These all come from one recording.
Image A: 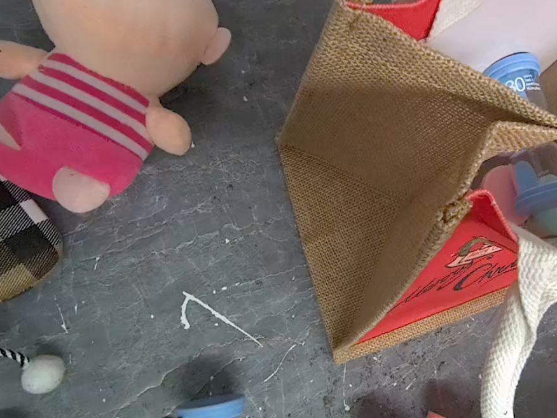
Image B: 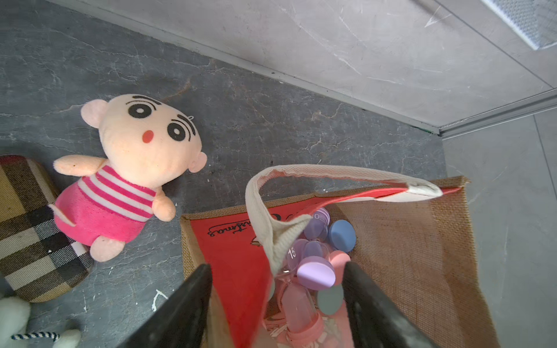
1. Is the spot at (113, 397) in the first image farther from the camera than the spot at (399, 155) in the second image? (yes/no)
no
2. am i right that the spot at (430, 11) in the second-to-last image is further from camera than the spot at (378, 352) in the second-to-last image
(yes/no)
no
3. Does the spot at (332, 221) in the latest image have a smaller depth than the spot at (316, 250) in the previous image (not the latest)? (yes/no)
yes
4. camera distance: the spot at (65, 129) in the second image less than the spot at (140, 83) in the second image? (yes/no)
yes
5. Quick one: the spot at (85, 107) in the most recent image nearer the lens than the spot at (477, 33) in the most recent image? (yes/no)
yes
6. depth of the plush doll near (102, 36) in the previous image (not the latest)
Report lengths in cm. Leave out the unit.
30.7
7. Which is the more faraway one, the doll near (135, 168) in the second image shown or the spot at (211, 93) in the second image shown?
spot at (211, 93) in the second image shown
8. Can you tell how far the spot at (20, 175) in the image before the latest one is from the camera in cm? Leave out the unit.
31.6
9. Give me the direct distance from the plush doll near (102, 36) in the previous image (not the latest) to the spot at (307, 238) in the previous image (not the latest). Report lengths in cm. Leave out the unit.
18.5
